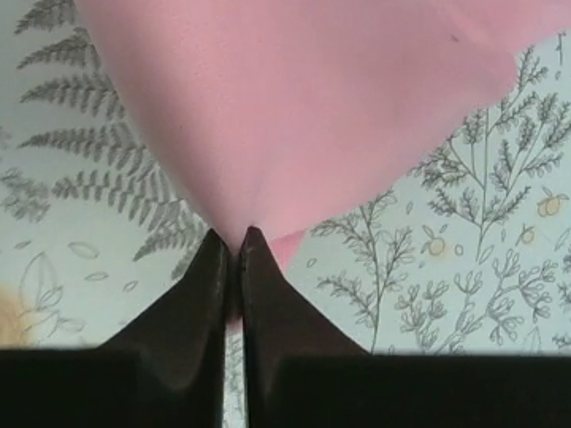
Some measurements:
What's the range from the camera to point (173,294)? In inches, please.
4.0
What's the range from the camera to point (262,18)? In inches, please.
9.0
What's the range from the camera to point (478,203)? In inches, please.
12.5
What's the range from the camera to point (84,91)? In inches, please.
9.2
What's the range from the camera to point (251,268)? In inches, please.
4.5
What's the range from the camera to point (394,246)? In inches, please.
12.1
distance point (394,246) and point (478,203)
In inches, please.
1.9
